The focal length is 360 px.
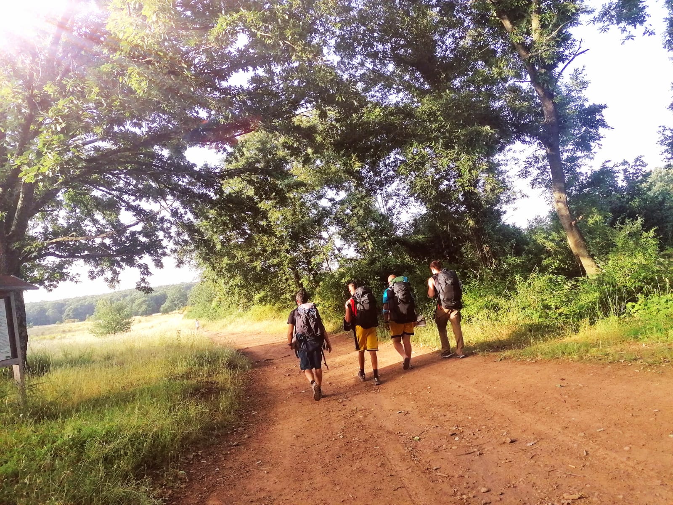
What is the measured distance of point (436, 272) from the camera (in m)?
7.53

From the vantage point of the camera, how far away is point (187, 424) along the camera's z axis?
4.70 metres

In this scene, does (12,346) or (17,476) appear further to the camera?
(12,346)

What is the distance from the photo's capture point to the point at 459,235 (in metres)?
13.5

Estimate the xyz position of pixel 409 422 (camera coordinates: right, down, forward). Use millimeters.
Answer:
(881, 2066, 4391)

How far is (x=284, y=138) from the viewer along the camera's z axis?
36.4 ft

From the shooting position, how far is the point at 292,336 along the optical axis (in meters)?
6.24

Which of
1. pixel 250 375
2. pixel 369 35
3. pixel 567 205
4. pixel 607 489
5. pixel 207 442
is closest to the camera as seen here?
pixel 607 489

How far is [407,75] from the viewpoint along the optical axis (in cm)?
1345

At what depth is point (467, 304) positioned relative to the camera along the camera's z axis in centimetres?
1021

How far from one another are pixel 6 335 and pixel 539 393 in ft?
24.3

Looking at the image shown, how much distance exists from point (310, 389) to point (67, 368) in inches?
242

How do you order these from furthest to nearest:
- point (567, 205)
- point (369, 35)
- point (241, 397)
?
point (369, 35) → point (567, 205) → point (241, 397)

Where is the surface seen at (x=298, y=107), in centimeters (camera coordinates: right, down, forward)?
(-106, -410, 1021)

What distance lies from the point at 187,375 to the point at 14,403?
3.02 meters

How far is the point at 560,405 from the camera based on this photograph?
408 cm

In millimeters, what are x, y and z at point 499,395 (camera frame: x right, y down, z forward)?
(2143, 1873, 4742)

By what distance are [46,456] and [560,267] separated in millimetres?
13931

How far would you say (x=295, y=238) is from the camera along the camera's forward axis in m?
16.5

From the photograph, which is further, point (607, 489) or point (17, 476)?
point (17, 476)

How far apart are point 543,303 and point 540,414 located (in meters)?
5.05

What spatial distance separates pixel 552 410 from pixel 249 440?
361 centimetres

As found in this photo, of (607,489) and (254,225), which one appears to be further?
(254,225)
